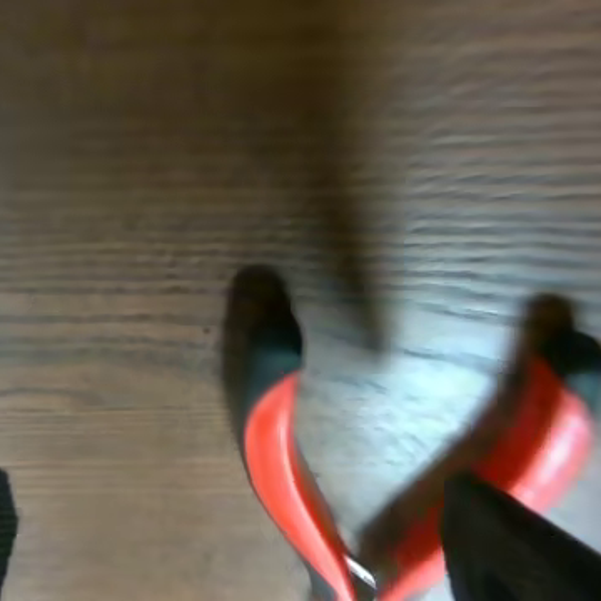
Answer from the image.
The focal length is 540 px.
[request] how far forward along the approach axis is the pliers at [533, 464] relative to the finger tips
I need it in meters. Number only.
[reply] 0.013
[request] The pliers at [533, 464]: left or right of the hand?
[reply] right
